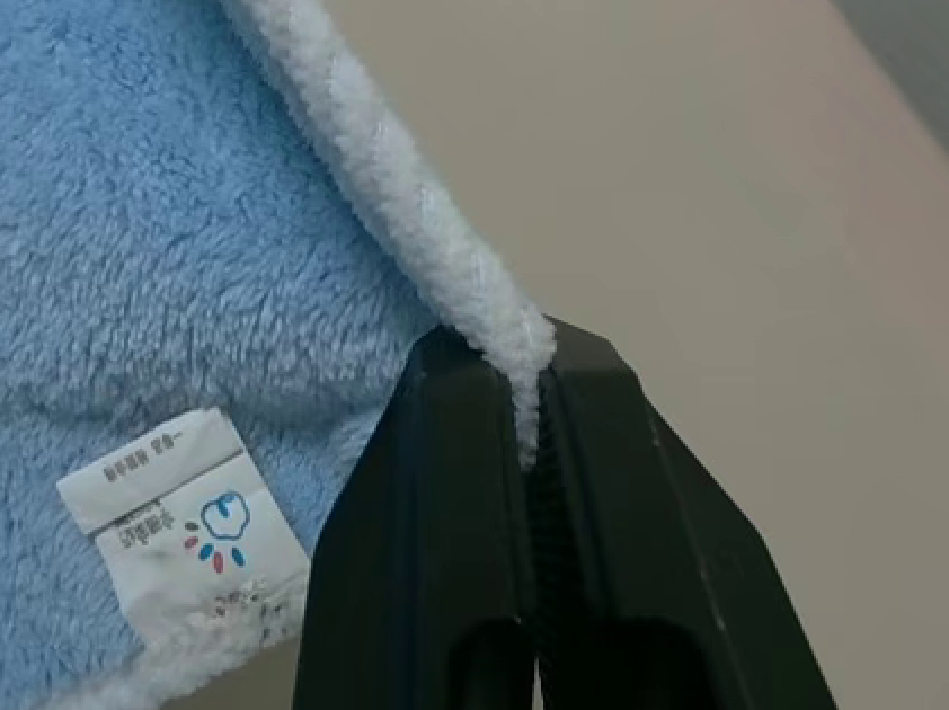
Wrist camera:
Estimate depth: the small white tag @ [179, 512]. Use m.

0.10

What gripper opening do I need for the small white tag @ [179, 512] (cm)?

2

